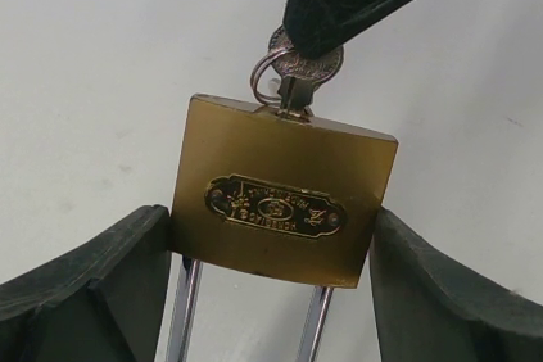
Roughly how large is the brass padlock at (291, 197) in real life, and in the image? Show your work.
Actual size ≈ 5.3 cm
Opposite edges: (179, 170), (375, 217)
Size in pixels = √((375 - 179)² + (217 - 170)²) = 202 px
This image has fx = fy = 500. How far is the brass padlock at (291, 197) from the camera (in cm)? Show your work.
Distance from the camera = focal length × actual size / size in pixels = 500 × 5.3 / 202 = 13.1 cm
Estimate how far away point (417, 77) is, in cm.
38.5
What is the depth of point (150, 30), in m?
0.418
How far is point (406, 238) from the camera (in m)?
0.115
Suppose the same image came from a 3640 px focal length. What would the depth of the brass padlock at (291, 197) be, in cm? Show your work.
Distance from the camera = focal length × actual size / size in pixels = 3640 × 5.3 / 202 = 95.5 cm
